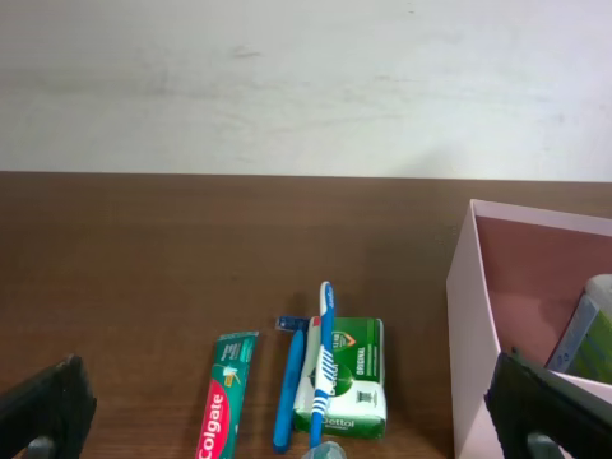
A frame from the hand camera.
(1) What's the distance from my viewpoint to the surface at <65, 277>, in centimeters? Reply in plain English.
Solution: The depth of the surface at <65, 277> is 38.6 cm.
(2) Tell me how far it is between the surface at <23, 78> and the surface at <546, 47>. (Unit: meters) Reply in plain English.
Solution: The surface at <23, 78> and the surface at <546, 47> are 0.693 m apart.
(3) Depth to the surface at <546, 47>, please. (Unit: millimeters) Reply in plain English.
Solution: The distance from the camera to the surface at <546, 47> is 554 mm.
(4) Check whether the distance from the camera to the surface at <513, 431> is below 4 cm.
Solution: no
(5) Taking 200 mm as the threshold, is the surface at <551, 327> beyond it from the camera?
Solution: yes
